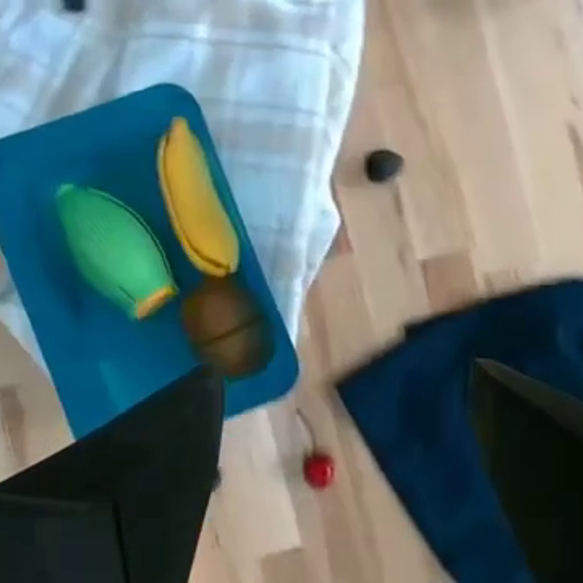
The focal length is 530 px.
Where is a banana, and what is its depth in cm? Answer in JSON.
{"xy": [201, 221], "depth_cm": 31.5}
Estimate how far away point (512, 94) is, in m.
0.39
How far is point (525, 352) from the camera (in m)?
0.36
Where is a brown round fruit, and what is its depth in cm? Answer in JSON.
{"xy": [225, 326], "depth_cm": 30.5}
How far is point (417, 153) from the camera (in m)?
0.38
